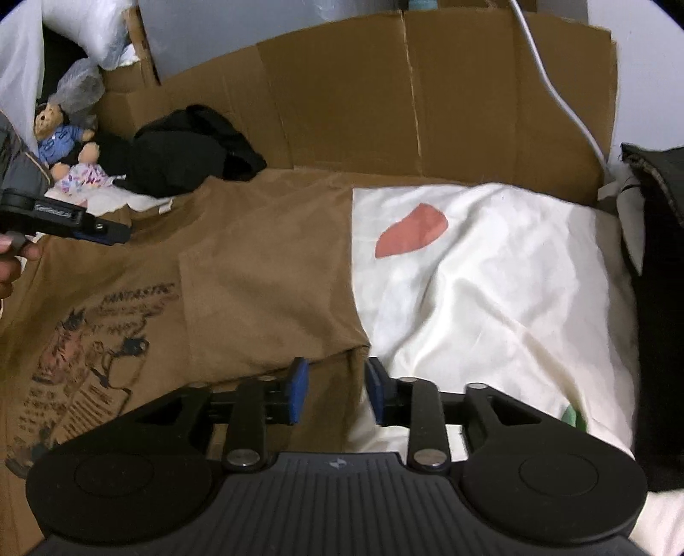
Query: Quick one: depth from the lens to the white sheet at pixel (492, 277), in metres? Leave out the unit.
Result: 0.23
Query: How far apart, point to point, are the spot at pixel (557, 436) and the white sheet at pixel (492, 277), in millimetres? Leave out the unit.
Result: 189
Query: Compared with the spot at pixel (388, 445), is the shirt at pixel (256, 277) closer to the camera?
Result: no
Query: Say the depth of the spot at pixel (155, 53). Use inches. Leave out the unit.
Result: 18
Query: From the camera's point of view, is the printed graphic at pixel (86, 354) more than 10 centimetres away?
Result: yes
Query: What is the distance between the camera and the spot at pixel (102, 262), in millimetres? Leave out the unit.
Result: 360
